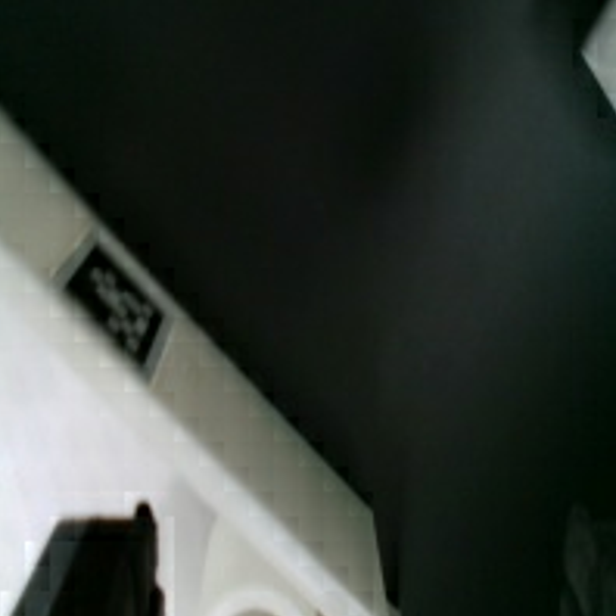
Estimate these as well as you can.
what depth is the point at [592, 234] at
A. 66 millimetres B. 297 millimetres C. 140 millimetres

C.

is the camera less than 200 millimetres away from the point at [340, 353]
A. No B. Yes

B.

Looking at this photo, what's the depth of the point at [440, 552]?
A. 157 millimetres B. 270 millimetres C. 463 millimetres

A.

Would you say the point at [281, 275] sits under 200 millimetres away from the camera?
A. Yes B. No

A.

